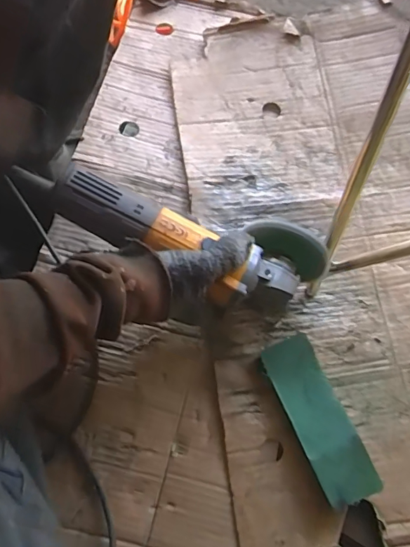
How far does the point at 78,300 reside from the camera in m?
0.354

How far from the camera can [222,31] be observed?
0.639m

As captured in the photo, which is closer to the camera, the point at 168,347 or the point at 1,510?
the point at 1,510

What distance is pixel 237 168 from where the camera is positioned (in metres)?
0.575

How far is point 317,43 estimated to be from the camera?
0.626 metres

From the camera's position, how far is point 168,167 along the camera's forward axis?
57.5 centimetres

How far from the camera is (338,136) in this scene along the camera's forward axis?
599 mm

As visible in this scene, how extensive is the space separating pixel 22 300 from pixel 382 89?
543 millimetres

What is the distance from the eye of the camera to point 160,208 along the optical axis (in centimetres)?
43.9

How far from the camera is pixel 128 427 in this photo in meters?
0.473

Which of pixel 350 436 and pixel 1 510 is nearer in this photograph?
pixel 1 510

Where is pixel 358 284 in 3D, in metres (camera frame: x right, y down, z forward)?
(0.187, 0.014, 0.535)

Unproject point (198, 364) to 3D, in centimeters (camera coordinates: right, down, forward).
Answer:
(-0.8, 10.4, 50.3)

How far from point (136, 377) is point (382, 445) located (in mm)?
276

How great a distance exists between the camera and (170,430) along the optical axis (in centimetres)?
47.7

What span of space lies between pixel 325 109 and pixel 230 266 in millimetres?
328

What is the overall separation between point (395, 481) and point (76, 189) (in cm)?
44.0

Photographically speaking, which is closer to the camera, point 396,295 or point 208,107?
point 396,295

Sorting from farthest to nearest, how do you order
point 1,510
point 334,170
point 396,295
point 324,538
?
point 334,170, point 396,295, point 324,538, point 1,510

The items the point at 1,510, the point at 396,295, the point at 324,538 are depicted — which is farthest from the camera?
the point at 396,295

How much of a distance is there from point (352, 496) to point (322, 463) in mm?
41

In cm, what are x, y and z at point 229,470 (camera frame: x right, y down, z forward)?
(2.6, 20.7, 46.1)

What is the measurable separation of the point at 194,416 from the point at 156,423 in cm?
4.2
